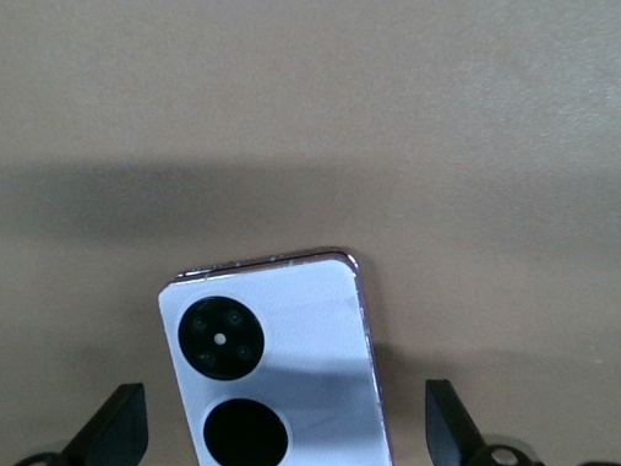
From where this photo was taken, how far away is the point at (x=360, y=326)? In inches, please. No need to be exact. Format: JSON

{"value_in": 6}

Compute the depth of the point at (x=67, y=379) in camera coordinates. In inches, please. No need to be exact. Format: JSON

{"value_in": 8}

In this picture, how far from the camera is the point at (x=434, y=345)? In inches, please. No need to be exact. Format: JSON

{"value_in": 7}

